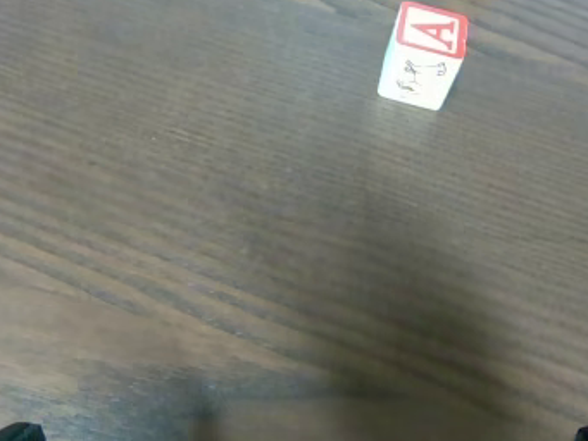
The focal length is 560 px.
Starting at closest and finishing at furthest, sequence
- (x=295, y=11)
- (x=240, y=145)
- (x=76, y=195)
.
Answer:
1. (x=76, y=195)
2. (x=240, y=145)
3. (x=295, y=11)

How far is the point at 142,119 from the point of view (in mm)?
236

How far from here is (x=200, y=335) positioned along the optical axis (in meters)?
0.189

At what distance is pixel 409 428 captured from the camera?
0.180 metres

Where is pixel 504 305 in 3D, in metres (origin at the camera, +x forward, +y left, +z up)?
(0.209, -0.080, -0.032)

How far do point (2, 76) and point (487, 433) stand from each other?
0.772 feet

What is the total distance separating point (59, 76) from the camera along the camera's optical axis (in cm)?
24.3

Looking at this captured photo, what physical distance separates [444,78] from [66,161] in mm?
158

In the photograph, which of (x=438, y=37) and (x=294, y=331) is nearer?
(x=294, y=331)

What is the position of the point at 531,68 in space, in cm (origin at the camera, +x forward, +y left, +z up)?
(28.3, -11.9, 7.6)

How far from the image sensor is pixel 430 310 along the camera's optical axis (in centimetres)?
20.4

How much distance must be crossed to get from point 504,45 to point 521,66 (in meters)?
0.015

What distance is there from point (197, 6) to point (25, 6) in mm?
78

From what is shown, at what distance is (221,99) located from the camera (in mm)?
247

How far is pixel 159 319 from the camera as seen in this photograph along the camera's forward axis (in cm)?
19.1

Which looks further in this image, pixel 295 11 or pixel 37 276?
pixel 295 11

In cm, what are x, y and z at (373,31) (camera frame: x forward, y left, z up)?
(28.3, -3.9, 9.3)

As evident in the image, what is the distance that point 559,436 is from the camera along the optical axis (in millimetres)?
184

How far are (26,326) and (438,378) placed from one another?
14.0 centimetres

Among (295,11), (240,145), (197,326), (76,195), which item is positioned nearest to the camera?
(197,326)

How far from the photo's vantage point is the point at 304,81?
0.259 metres

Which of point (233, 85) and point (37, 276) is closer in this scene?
point (37, 276)

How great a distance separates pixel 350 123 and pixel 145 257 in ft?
0.350
